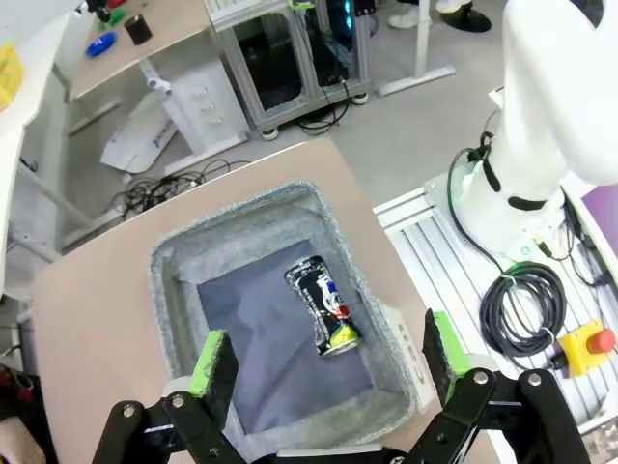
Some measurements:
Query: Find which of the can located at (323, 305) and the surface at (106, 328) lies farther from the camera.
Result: The surface at (106, 328).
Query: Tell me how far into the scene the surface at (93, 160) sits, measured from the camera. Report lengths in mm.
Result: 1898 millimeters.
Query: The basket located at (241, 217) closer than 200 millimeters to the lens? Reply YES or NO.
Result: NO.
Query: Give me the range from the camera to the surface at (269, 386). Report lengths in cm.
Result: 38.0 centimeters.
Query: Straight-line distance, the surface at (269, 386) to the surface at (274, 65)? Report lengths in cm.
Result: 166.5 centimeters.
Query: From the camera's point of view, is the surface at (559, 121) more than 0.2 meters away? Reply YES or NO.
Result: YES.
